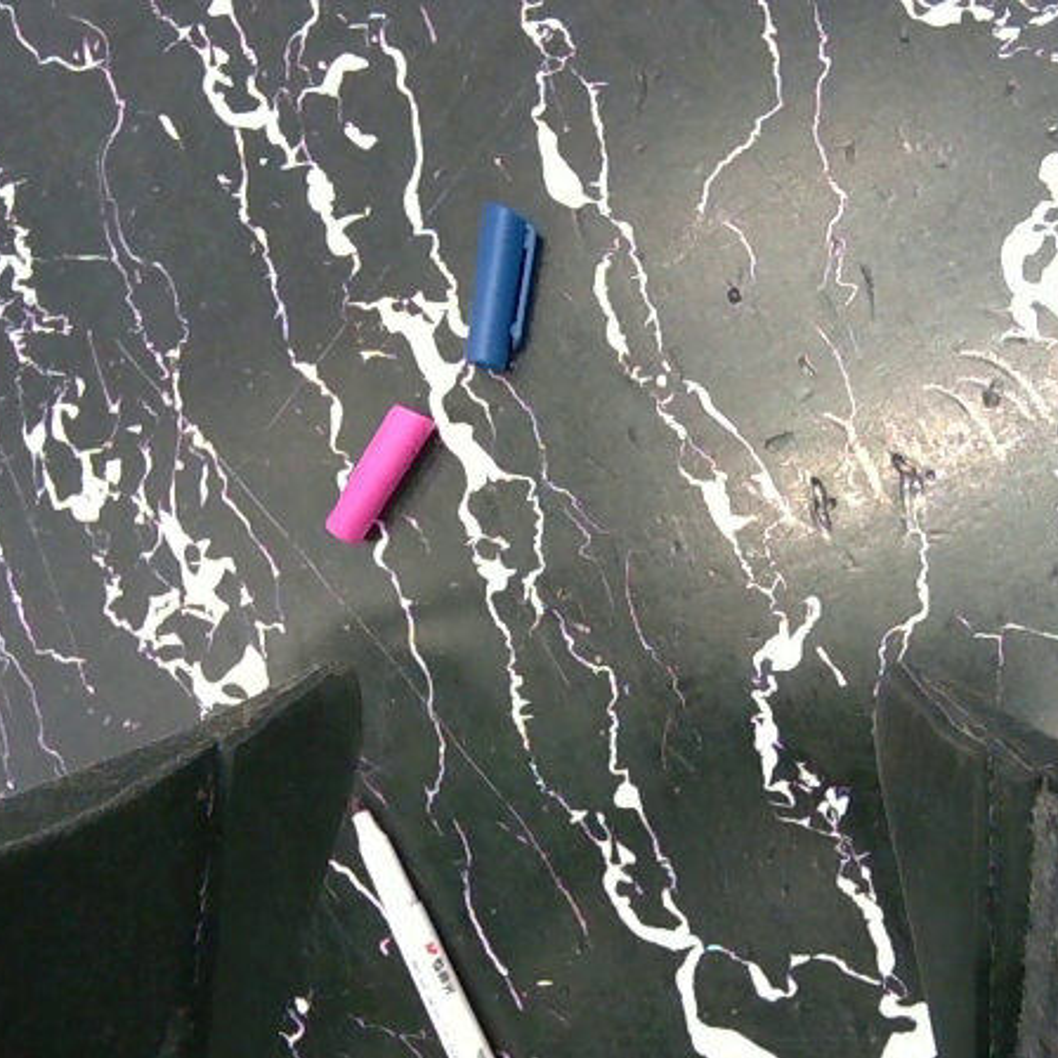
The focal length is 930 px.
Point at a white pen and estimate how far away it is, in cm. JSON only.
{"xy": [421, 950], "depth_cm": 25.1}
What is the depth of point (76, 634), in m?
0.29
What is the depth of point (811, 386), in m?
0.23
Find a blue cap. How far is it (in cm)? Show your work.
Position in the image: (511, 242)
Endpoints: (491, 367), (513, 210)
Span in the image = sqrt((513 - 491)**2 + (367 - 210)**2) = 159 px
Physical span ~ 4.1 cm
Depth = focal length * physical span / span in the image = 930 * 4.1 / 159 = 24.0 cm
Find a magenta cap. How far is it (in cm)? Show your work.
Position in the image: (407, 430)
Endpoints: (335, 536), (416, 414)
Span in the image = sqrt((416 - 335)**2 + (536 - 414)**2) = 146 px
Physical span ~ 4.1 cm
Depth = focal length * physical span / span in the image = 930 * 4.1 / 146 = 26.1 cm
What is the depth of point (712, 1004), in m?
0.24
